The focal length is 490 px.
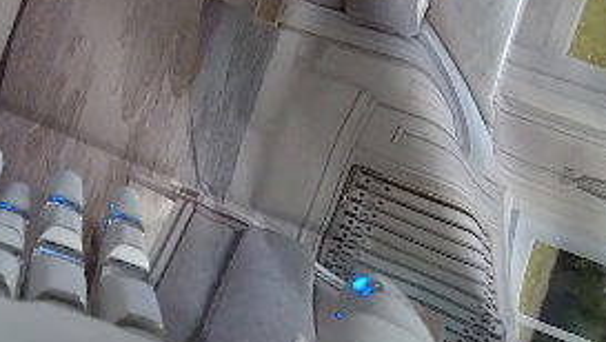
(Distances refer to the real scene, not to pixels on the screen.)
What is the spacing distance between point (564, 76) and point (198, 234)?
0.467 meters

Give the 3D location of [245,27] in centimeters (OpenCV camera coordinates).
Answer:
(-5.8, -12.7, 48.6)

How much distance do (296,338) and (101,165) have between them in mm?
242

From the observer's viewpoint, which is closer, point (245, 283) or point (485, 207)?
point (245, 283)

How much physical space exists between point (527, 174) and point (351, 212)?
0.259 m

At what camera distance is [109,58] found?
448 mm

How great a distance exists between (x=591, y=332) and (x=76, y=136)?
0.621m

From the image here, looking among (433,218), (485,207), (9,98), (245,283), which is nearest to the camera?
(9,98)

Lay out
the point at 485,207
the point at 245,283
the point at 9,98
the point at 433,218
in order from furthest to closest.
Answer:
the point at 485,207 > the point at 433,218 > the point at 245,283 > the point at 9,98

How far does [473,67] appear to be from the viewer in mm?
627

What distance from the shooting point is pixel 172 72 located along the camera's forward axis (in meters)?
0.476

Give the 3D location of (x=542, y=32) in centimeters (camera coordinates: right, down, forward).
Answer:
(25.3, -14.6, 69.6)

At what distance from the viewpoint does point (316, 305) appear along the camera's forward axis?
20.64 inches

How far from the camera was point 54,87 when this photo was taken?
0.417m

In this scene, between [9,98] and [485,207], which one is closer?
[9,98]

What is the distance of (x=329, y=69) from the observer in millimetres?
503

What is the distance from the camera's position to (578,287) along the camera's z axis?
70.3 cm

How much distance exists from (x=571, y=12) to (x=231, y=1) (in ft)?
1.370

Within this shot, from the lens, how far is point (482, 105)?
644mm

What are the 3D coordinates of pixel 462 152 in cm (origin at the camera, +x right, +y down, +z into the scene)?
(14.2, -1.6, 56.4)

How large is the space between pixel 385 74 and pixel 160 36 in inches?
8.30

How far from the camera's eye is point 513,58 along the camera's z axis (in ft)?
2.259

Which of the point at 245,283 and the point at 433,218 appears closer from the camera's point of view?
the point at 245,283
